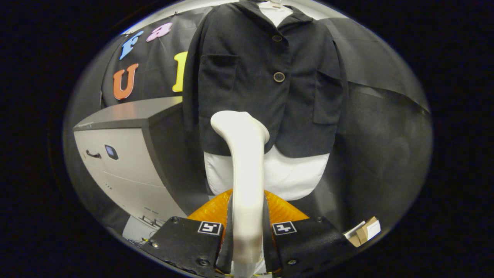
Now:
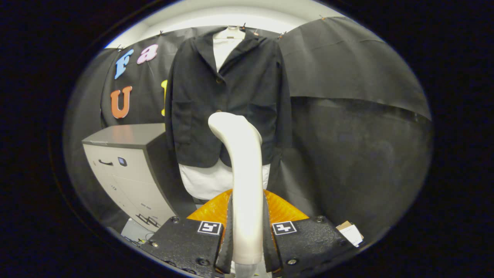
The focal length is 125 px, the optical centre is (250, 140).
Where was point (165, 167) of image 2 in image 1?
[179, 158]
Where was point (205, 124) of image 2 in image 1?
[257, 89]
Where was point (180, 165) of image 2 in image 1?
[207, 154]
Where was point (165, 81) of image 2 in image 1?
[180, 53]
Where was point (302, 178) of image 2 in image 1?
[336, 171]
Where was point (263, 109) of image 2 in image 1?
[331, 83]
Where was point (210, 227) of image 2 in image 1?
on the gripper
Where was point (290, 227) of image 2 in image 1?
on the gripper
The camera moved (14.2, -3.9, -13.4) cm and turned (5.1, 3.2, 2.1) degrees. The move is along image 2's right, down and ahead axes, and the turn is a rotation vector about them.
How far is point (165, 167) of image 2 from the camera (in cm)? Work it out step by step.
In image 1: (179, 158)
Lens distortion: too large to triangulate
Depth by eye ~ 39.9 cm
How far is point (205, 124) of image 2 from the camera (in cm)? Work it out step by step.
In image 1: (257, 89)
Lens distortion: too large to triangulate
Depth by eye ~ 37.9 cm
